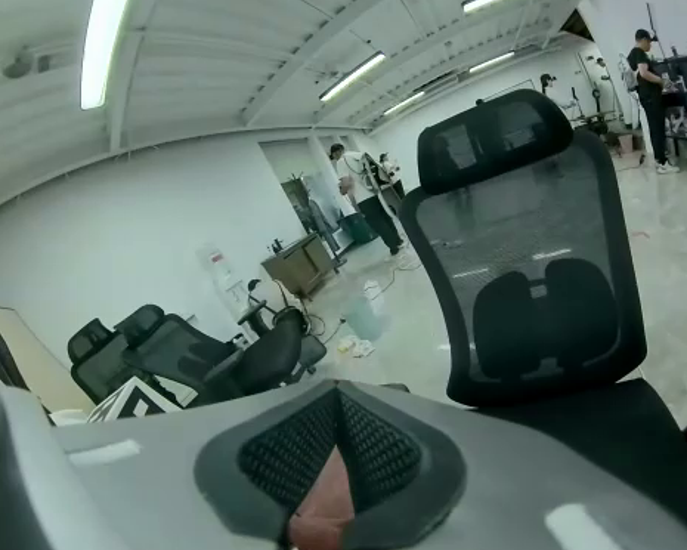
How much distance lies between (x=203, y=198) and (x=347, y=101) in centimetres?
338.3

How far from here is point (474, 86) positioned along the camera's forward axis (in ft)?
12.468

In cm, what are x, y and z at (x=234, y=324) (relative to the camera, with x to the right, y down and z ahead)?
(-138.5, 63.2, 264.4)

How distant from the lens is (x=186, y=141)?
247.5cm

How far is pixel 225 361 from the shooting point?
868 mm

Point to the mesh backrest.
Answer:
[526, 240]

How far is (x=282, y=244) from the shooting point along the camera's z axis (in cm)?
351.8

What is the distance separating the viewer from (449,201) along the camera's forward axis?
0.506 meters

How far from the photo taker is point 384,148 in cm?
547.9

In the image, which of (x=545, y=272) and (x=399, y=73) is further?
(x=399, y=73)

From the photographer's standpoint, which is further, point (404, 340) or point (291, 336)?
point (404, 340)

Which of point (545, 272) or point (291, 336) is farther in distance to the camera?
point (291, 336)

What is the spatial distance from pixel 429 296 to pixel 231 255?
2483 millimetres

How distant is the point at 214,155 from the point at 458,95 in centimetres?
542.1

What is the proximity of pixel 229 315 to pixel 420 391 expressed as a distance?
240.7cm

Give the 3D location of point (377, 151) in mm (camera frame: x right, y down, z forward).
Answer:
(919, -3325, 5531)

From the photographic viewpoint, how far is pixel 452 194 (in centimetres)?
50.0

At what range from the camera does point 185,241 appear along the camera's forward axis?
2.392 meters
